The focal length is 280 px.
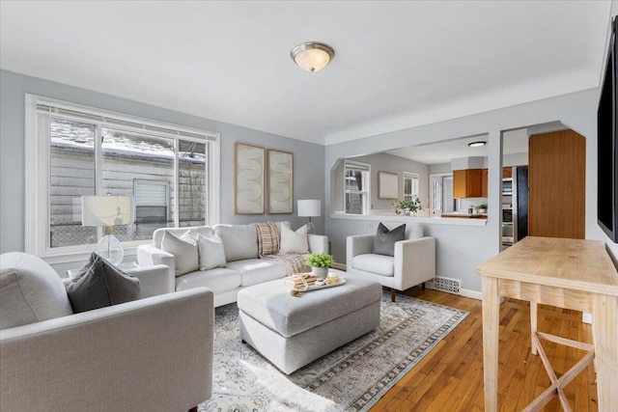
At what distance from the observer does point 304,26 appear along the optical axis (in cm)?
193

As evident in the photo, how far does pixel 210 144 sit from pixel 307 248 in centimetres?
193

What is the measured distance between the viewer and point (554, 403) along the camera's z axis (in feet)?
5.20

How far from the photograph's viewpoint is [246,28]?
76.9 inches

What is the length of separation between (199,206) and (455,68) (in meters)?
3.27

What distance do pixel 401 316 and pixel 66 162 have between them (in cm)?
362

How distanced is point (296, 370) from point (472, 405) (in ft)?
3.41

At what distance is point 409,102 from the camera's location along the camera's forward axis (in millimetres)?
3398

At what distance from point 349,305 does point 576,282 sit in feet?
4.47

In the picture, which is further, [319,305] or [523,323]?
[523,323]

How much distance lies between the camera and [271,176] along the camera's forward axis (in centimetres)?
433

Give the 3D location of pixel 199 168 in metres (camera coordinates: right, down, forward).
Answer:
(-1.46, -0.50, 3.72)

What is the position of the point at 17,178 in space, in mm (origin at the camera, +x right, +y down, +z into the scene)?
(-2521, -243, 2422)

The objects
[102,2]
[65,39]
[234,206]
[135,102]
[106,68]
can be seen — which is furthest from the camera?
[234,206]

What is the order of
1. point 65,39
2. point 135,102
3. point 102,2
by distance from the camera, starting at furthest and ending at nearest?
1. point 135,102
2. point 65,39
3. point 102,2

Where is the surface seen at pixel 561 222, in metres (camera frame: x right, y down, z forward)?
(3.57, 0.23, 3.95)

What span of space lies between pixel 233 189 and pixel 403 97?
97.4 inches

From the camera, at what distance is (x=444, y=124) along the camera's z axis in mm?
3559

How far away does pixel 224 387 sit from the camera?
1.72 metres

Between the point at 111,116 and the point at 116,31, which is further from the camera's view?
the point at 111,116

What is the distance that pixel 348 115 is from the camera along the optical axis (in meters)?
3.90

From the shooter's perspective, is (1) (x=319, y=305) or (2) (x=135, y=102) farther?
(2) (x=135, y=102)

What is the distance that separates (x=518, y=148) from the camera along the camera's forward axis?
18.9 feet
